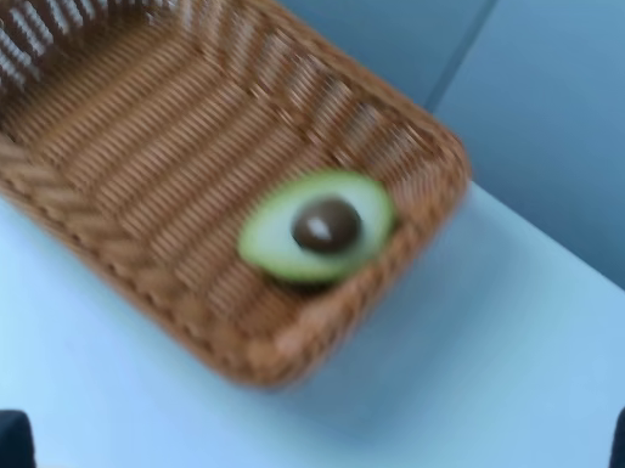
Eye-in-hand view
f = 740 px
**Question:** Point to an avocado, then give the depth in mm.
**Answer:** (320, 226), 403 millimetres

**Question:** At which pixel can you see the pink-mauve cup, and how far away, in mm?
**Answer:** I can't find the pink-mauve cup in this picture.

